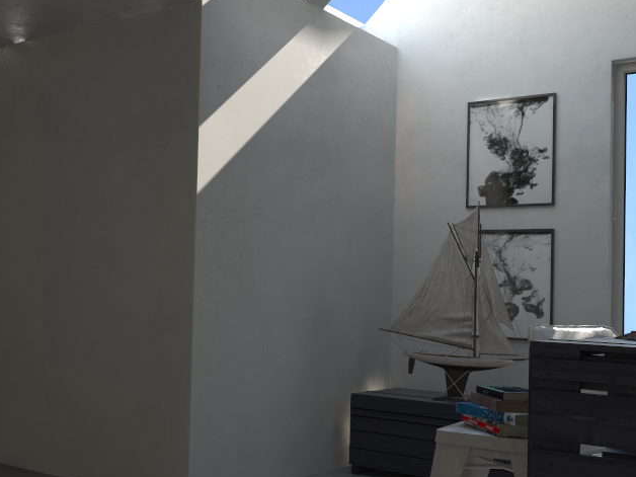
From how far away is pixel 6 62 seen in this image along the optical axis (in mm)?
4418

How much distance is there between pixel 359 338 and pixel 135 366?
1.45m

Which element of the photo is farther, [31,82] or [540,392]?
[31,82]

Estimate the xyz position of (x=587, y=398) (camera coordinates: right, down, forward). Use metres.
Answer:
(0.66, 0.40, 2.29)

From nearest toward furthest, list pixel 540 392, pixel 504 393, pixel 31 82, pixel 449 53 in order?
pixel 540 392 < pixel 504 393 < pixel 31 82 < pixel 449 53

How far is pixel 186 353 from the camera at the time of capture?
12.0ft

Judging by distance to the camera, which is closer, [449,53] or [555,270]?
[555,270]

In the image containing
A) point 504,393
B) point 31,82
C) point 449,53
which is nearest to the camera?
point 504,393

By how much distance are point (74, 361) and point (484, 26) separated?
112 inches

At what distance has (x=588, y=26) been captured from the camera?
4.73 metres

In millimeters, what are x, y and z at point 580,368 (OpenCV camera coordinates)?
(646, 326, 2305)

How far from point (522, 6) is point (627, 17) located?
0.54 m

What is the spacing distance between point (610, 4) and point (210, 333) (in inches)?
104

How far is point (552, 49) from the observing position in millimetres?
4817

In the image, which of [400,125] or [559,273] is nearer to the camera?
[559,273]

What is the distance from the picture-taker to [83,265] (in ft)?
13.2

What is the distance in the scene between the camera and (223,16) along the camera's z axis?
12.7 ft

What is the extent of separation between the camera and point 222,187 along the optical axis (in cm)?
385

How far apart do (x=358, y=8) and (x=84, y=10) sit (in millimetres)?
10263

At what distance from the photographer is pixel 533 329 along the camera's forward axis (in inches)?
144

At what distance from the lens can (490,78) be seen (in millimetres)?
4978

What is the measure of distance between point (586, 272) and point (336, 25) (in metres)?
1.78

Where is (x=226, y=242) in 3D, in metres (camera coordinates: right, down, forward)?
(-0.40, 0.02, 3.86)
